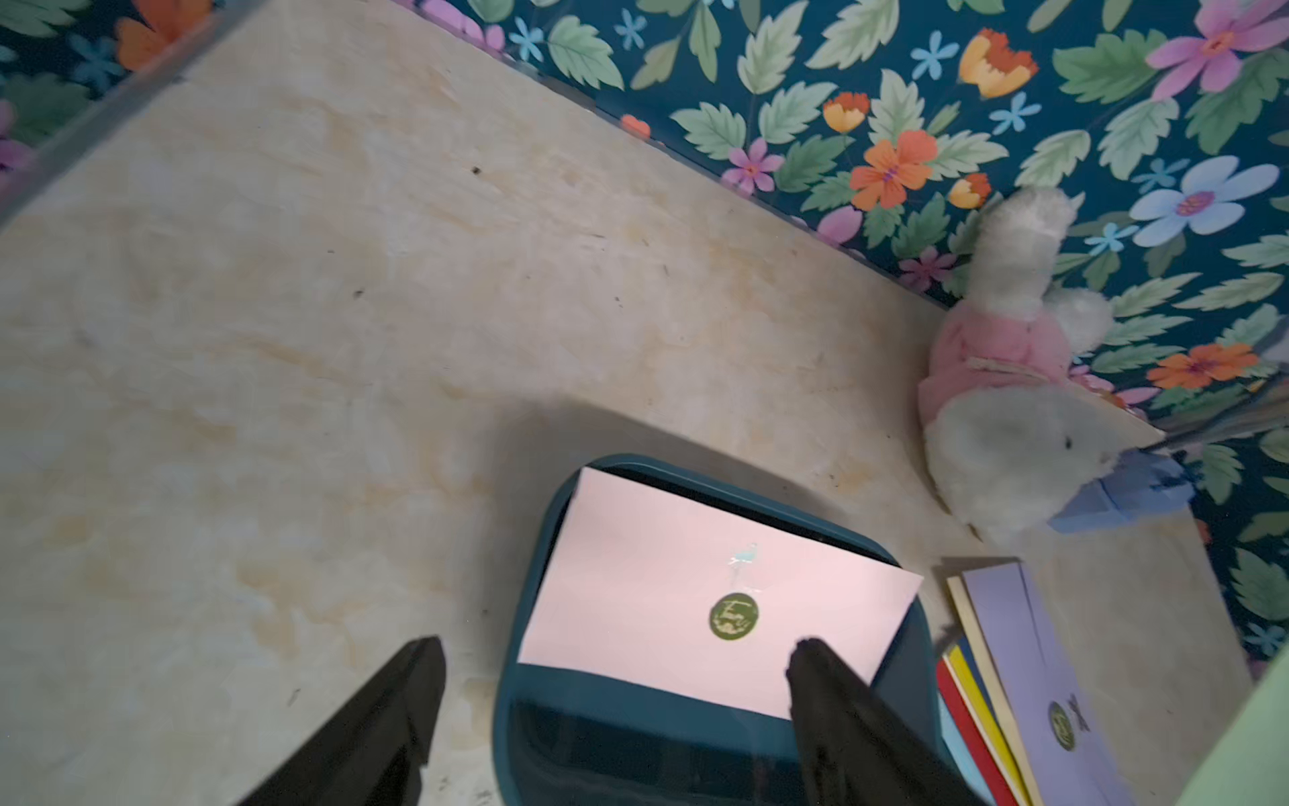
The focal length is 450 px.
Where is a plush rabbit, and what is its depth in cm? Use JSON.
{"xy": [1011, 391], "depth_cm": 34.3}
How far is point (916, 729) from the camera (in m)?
0.254
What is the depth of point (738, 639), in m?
0.244
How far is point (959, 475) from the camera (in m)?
0.362
